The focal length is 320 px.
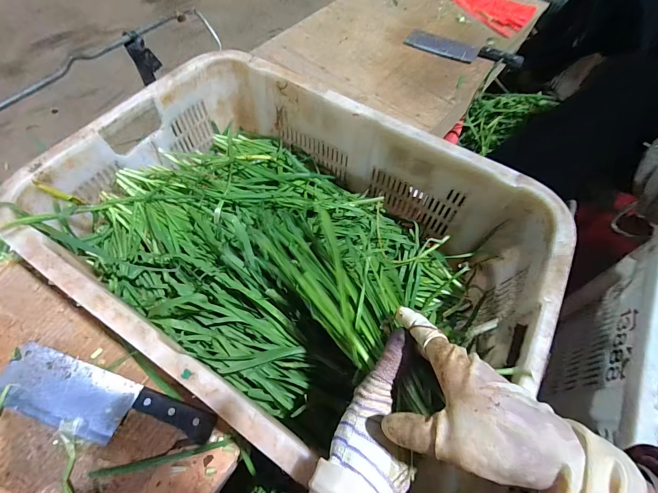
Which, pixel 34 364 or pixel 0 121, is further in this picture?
pixel 0 121

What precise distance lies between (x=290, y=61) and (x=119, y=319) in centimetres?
62.0

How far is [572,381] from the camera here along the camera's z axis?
47.7 centimetres

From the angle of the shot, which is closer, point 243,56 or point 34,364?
point 34,364

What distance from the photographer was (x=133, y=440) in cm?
36.8

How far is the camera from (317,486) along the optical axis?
239mm

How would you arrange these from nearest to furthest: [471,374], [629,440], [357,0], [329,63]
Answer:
[471,374] < [629,440] < [329,63] < [357,0]

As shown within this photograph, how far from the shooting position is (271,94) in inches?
23.49

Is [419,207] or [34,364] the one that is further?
[419,207]

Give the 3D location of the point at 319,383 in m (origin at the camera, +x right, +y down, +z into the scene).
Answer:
(-0.013, 0.188, 0.445)

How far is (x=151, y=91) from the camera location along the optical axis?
523 millimetres

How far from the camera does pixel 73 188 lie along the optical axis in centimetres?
48.2

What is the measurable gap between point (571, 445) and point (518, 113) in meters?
0.84

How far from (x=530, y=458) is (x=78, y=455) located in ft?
1.46

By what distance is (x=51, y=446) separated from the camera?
1.199 ft

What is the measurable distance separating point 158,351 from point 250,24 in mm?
1276

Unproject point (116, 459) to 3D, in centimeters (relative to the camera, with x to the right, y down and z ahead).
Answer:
(-23.8, 23.8, 36.1)

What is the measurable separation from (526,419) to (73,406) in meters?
0.46

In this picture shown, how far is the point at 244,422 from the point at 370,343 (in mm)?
140

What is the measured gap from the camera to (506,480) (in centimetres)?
19.5

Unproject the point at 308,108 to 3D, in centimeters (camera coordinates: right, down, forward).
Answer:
(-3.6, -24.5, 57.1)

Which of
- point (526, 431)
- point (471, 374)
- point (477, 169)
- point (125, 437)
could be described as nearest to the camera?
point (526, 431)

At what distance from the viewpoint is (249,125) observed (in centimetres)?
68.6
